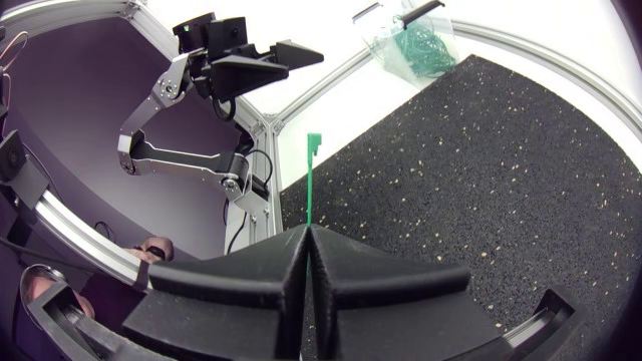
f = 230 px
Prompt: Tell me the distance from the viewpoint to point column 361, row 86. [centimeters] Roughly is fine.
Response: 64cm

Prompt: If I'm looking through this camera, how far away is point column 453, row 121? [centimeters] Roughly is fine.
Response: 34cm

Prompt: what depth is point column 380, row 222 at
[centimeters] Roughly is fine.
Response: 33cm

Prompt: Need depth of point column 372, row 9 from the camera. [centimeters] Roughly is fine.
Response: 53cm

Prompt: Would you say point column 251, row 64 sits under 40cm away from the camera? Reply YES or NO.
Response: YES

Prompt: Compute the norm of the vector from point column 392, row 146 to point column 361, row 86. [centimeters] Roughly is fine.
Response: 31cm

